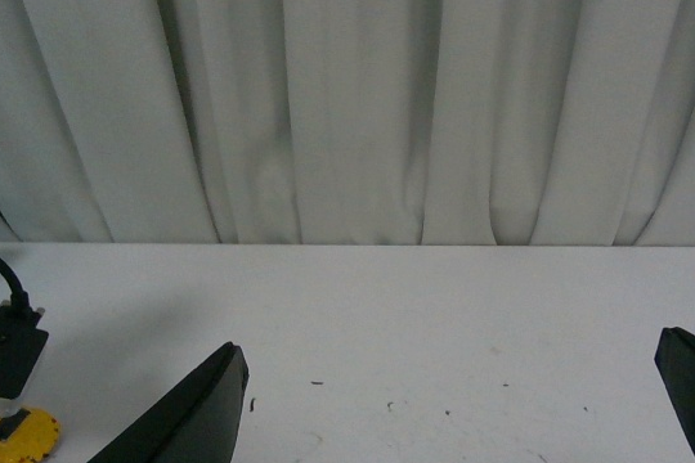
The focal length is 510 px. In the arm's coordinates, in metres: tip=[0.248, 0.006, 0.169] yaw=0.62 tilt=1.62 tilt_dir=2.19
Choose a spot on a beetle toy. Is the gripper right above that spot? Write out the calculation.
Beetle toy: pixel (13, 437)
Where the gripper would land: below the image
Gap right in the image ≈ -0.265 m
Gap up in the image ≈ 0.159 m
Image right, in the arm's axes = (cos(yaw), sin(yaw)) = (cos(0.62), sin(0.62)) = (0.814, 0.581)
Image up, in the arm's axes = (-sin(yaw), cos(yaw)) = (-0.581, 0.814)
Move = gap right * image right + gap up * image up = -0.265 * (0.814, 0.581) + 0.159 * (-0.581, 0.814) = (-0.308, -0.025) m
New position = tip + move = (0.248, 0.006) + (-0.308, -0.025) = (-0.060, -0.019) m
Length of the move = sqrt((-0.308)^2 + (-0.025)^2) = 0.309 m
Lined up (within 0.02 m)? 0.309 >= 0.02, so no
